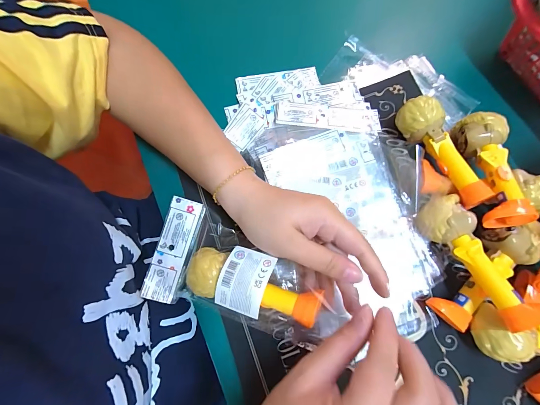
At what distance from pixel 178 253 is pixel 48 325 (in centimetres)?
10.8

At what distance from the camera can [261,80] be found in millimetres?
333

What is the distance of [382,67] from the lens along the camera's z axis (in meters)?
0.343

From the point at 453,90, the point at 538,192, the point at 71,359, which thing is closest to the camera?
the point at 71,359

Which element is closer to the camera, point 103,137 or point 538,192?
point 538,192

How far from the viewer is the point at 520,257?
24.8 cm

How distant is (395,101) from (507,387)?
0.306m

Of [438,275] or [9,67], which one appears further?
[438,275]

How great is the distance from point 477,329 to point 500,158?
6.30 inches

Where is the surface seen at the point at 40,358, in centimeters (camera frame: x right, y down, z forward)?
(-13.9, 9.4, 16.7)

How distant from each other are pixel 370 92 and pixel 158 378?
380 mm

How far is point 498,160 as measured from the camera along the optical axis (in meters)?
0.264

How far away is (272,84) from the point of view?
1.068 feet

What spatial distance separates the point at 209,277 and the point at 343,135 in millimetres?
203

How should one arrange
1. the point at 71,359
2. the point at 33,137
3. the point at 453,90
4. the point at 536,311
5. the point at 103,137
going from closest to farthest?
the point at 71,359
the point at 536,311
the point at 33,137
the point at 453,90
the point at 103,137

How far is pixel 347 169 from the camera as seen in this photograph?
0.973 feet

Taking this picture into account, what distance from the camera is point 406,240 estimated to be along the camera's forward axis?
277 mm

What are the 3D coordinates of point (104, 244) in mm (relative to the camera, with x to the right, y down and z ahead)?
(-131, 33, 218)

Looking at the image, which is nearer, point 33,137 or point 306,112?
point 33,137

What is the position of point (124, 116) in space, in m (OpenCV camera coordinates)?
(-0.148, -0.087, 0.279)

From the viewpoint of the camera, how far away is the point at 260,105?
0.318 m

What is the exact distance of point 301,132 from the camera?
30.7cm

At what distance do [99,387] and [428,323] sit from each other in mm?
280
